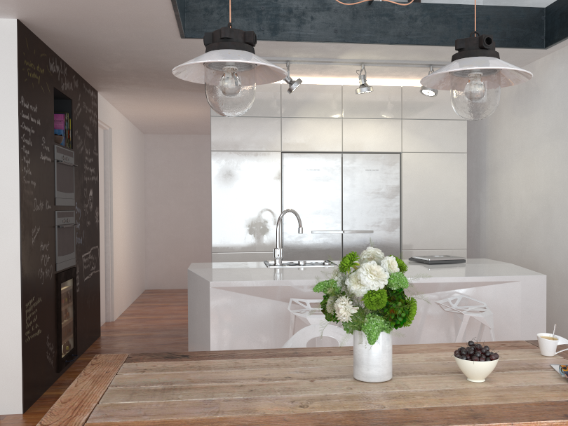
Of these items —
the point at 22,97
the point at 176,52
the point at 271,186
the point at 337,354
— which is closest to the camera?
the point at 337,354

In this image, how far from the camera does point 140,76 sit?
571 cm

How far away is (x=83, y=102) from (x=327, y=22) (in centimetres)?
256

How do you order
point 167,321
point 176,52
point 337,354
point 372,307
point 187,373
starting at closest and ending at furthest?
point 372,307, point 187,373, point 337,354, point 176,52, point 167,321

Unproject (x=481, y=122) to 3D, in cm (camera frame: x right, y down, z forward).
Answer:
(196, -89, 612)

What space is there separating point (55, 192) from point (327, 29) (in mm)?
2382

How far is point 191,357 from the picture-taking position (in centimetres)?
240

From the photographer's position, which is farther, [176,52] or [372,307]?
[176,52]

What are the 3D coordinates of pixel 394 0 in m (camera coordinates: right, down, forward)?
(0.80, -1.54, 4.49)

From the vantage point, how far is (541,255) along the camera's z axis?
194 inches

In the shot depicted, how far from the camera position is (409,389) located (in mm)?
1936

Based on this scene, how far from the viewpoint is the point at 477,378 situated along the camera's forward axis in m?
2.00

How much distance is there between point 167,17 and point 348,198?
2.50 m

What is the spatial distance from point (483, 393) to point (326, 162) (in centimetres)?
398

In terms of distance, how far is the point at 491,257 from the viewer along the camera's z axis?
5881 millimetres

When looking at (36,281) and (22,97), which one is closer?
(22,97)

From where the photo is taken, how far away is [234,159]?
5634mm

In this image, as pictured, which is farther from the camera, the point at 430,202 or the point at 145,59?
the point at 430,202

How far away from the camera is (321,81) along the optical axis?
5841 mm

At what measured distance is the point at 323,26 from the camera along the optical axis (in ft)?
14.7

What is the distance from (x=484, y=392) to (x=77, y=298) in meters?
4.33

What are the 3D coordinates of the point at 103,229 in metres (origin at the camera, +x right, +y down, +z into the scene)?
(-2.06, 0.19, 7.17)

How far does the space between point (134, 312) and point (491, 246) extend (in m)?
4.47
